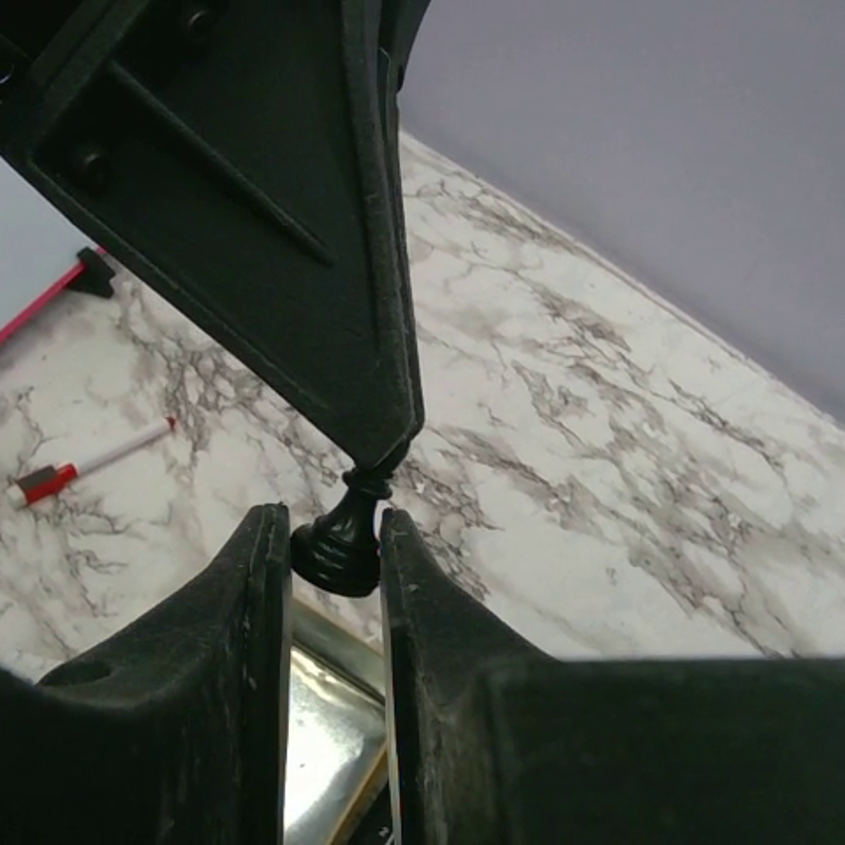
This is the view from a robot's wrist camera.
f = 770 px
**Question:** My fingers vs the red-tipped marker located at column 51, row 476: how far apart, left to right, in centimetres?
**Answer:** 18.5 cm to the left.

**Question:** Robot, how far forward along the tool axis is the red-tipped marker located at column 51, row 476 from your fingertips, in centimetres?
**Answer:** It's 19.4 cm.

